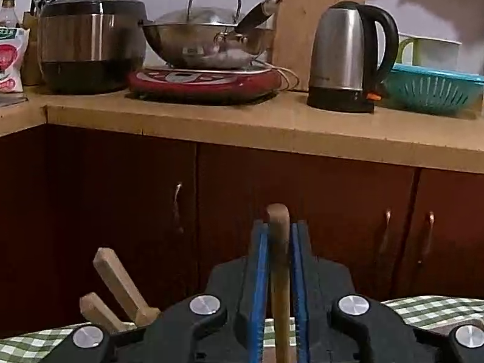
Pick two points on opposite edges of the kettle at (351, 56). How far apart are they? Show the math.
Real span ≈ 17.3 cm
Edge pixels: (312, 50), (393, 64)
Apparent span = √((393 − 312)² + (64 − 50)²) = 82 px
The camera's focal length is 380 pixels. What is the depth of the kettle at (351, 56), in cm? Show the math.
Distance from the camera = focal length × real span ÷ apparent span = 380 × 17.3 ÷ 82 = 80.2 cm
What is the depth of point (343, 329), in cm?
7.3
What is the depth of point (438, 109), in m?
0.840
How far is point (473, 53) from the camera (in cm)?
101.2
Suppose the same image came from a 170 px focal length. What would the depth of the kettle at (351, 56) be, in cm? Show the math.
Distance from the camera = focal length × real span ÷ apparent span = 170 × 17.3 ÷ 82 = 35.9 cm
